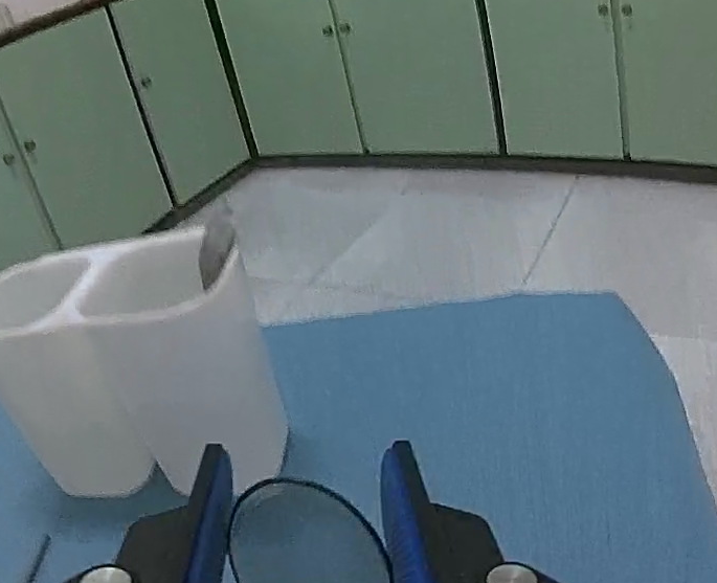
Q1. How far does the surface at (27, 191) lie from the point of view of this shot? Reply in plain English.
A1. Maybe 1.50m.

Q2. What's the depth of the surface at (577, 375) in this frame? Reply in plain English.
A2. Around 0.35m.

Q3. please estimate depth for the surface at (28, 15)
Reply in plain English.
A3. Approximately 1.93m.

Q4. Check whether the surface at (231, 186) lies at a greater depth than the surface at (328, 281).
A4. yes

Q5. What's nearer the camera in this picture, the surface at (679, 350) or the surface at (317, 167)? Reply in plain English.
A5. That would be the surface at (679, 350).

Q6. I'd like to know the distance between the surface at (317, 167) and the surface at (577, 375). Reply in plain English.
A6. It's about 1.93m.

